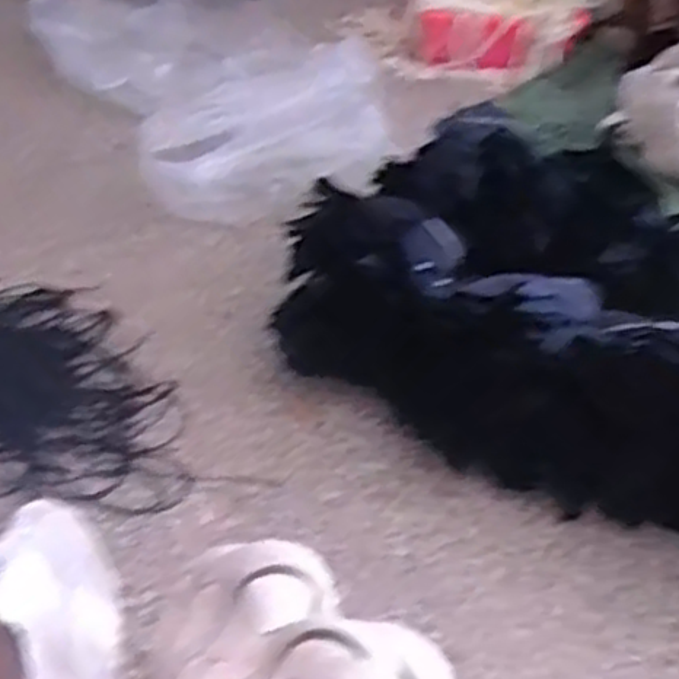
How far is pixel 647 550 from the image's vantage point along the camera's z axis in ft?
3.733

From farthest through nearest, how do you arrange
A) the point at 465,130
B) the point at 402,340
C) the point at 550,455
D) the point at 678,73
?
the point at 678,73 → the point at 465,130 → the point at 402,340 → the point at 550,455

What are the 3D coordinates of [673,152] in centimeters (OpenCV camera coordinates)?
(52.8, -29.7, 158.1)

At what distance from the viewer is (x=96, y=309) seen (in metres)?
1.337

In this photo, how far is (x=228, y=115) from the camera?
147.7 centimetres

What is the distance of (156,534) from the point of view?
3.625ft

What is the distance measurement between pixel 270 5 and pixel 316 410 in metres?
1.021

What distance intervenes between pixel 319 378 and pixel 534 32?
861 mm

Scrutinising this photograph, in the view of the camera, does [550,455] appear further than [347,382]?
No

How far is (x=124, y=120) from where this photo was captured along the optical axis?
62.71 inches

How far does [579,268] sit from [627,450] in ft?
1.149

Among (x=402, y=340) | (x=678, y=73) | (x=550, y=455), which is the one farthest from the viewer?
(x=678, y=73)

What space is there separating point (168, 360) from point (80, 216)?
12.32 inches

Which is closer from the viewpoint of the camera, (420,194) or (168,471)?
(168,471)

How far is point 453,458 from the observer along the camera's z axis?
46.96 inches

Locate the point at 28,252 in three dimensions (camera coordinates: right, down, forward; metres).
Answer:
(-0.451, -0.126, 1.397)

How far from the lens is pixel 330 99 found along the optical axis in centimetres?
154.6

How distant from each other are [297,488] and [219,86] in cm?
66.6

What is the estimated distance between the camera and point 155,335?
4.314ft

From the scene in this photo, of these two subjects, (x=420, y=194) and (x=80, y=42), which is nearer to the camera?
(x=420, y=194)

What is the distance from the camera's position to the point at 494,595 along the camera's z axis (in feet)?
3.578

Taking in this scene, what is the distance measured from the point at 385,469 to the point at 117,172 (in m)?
0.656

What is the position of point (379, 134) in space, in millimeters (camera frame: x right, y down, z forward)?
(65, -336, 1611)
